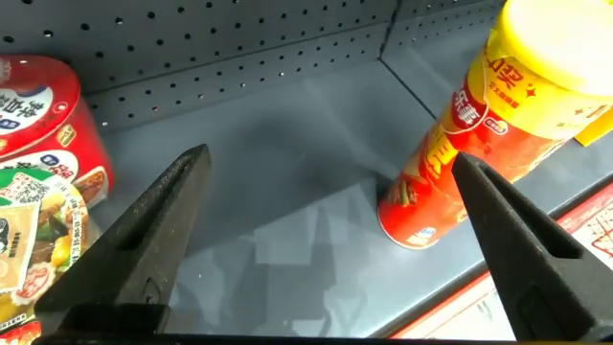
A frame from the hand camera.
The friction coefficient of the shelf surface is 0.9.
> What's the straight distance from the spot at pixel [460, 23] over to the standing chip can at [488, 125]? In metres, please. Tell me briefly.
About 0.40 meters, straight-line.
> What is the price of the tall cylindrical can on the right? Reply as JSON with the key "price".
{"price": "can't tell from the photo"}
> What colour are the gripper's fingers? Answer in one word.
Black
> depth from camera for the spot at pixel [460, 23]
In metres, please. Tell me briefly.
It's about 0.48 meters away.
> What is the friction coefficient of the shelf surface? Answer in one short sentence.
The friction coefficient of the shelf surface is 0.9.
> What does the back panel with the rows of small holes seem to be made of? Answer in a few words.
Painted perforated metal
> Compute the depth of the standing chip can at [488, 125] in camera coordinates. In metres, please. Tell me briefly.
Roughly 0.17 meters.
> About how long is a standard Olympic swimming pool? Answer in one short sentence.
A standard Olympic swimming pool is 50 metres long.
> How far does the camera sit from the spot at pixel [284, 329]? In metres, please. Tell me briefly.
I'd say 0.26 meters.
